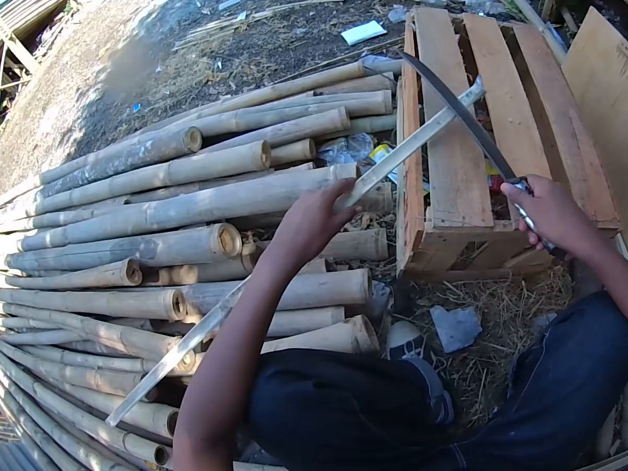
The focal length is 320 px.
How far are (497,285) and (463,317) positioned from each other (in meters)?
0.11

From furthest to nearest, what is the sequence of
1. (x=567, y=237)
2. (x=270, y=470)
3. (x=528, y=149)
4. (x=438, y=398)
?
1. (x=438, y=398)
2. (x=270, y=470)
3. (x=528, y=149)
4. (x=567, y=237)

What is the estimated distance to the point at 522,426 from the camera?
319 mm

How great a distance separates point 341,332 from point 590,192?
1.577ft

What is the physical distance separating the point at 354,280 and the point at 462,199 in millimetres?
282

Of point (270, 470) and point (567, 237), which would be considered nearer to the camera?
point (567, 237)

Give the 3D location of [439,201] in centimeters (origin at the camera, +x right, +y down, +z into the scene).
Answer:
(16.9, -4.6, 41.0)

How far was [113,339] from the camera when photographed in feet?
2.05

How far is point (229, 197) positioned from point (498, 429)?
0.68 m

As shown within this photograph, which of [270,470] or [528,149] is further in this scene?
[270,470]

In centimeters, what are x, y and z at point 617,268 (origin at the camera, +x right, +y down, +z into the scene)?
(30.8, 4.4, 22.0)

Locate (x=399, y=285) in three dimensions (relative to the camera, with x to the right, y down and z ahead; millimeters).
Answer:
(213, 129, 795)

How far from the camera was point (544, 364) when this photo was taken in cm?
30.6

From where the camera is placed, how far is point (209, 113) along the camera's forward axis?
1.12m

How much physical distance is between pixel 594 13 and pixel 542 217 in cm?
79.5

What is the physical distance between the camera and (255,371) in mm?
337

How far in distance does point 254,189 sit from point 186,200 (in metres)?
0.21

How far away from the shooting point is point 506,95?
46.4 centimetres

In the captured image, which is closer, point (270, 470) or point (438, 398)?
point (270, 470)

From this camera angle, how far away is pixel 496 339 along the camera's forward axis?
64.9 cm

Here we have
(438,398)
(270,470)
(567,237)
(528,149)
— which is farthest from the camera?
(438,398)

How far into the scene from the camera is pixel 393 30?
116.3cm

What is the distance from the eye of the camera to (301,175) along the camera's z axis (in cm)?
63.7
